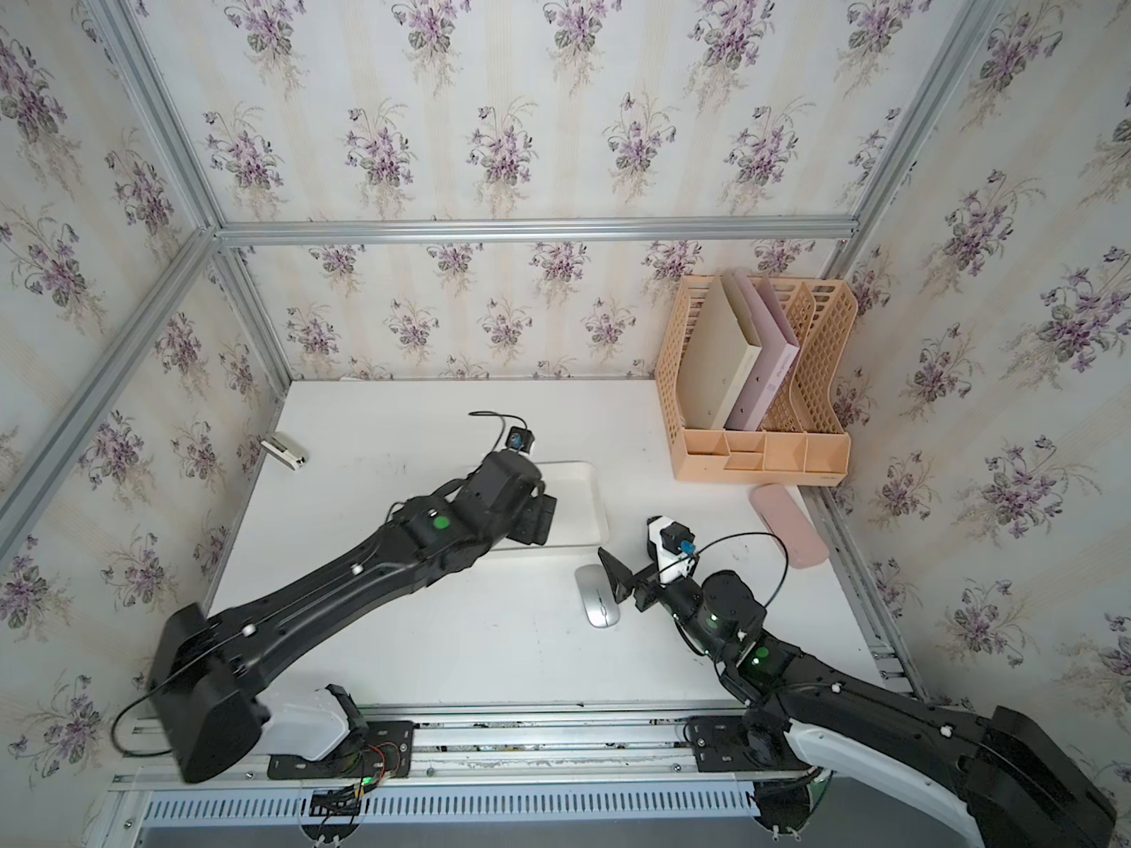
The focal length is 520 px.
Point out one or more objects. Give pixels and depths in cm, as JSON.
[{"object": "beige folder", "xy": [717, 354], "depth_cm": 101.8}, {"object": "pink folder", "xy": [777, 355], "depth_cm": 88.2}, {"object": "pink pencil case", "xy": [780, 510], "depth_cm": 98.7}, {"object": "peach plastic file organizer", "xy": [802, 437], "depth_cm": 101.5}]
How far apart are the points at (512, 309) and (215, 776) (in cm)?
92.8
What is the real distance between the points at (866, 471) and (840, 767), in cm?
61.3
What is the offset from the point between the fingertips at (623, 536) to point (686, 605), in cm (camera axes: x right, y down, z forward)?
6.1, 7.1, -10.4
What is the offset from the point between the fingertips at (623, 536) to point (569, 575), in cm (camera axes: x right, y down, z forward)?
-7.0, 9.8, 12.9
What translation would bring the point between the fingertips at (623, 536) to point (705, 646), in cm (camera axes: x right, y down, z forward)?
7.8, 11.5, -12.8
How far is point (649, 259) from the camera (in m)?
1.057
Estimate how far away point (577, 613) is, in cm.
87.6
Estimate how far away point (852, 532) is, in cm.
102.8
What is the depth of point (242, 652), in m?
0.409
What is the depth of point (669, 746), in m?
0.761
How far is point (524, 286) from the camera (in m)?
1.096
